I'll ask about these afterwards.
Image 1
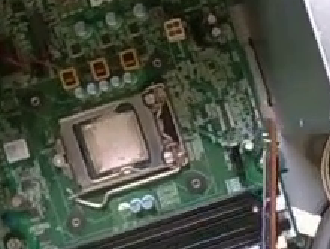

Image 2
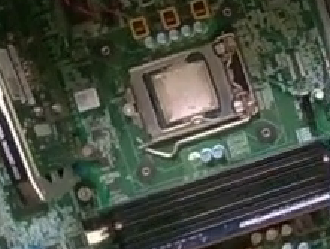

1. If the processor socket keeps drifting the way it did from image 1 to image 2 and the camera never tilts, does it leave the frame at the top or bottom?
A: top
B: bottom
A: top
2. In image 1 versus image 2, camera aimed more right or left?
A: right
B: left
A: right
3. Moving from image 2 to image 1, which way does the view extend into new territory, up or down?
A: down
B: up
B: up
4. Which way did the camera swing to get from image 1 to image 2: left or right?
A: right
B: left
B: left
